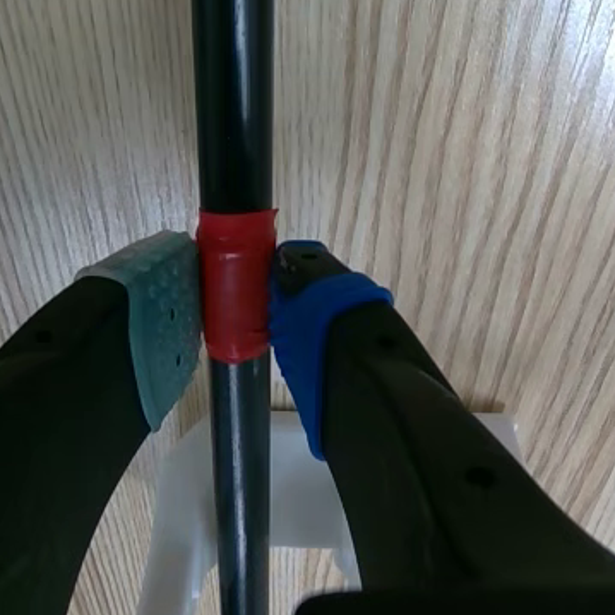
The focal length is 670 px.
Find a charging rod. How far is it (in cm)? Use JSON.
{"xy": [232, 43], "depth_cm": 9.5}
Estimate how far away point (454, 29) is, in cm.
11.5
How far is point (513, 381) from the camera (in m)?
0.16
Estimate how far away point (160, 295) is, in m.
0.10
